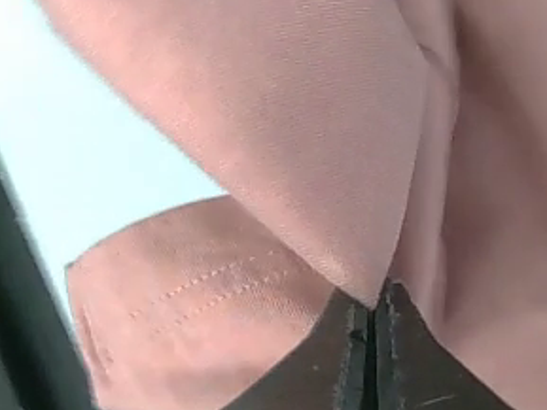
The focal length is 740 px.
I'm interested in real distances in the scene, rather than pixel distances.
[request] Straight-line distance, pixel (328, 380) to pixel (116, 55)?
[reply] Roughly 6.8 centimeters in a straight line.
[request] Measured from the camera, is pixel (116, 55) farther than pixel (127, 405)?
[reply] no
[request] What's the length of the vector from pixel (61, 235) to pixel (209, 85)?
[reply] It comes to 28.5 centimeters.
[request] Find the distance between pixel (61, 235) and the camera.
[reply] Depth: 39.1 centimeters.
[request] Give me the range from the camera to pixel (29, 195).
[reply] It's about 39.6 centimeters away.
